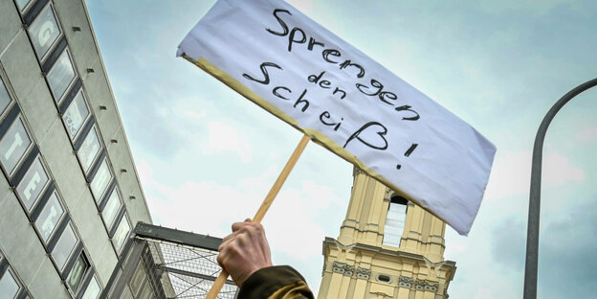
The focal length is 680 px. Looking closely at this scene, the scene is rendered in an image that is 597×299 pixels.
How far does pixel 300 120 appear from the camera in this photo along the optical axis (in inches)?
187

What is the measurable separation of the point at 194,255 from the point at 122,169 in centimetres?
1508

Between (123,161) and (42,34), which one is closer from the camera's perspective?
(42,34)

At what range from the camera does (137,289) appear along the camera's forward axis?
10492mm

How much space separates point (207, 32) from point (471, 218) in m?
2.37

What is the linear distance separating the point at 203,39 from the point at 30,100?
15500 millimetres

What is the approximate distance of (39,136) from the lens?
19.5 m

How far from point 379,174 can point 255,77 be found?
3.64ft

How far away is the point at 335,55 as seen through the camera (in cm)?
530

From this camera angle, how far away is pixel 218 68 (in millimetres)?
4844

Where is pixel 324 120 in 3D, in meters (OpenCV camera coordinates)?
(0.19, -0.21, 4.88)

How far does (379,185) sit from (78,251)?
19018mm

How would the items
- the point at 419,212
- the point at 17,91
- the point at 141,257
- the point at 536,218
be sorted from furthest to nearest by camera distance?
the point at 419,212
the point at 17,91
the point at 141,257
the point at 536,218

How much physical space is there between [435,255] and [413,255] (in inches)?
50.6

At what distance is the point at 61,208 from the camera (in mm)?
21047

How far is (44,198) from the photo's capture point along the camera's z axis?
1980cm

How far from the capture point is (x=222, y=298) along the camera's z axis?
11.8m

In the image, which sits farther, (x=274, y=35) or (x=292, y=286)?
(x=274, y=35)

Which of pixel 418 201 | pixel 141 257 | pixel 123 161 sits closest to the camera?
pixel 418 201

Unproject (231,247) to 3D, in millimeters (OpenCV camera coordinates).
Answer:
(-254, 369, 2566)

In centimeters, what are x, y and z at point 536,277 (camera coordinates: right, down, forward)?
(240, 129, 690)

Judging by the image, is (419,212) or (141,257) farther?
(419,212)

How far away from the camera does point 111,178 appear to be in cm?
2445
